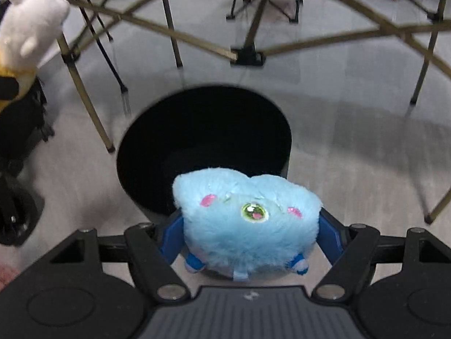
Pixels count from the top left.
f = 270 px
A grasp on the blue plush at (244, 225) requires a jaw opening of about 5.9 centimeters.
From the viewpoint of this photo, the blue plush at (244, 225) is 10.7 centimeters away.
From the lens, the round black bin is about 42.6 centimeters away.
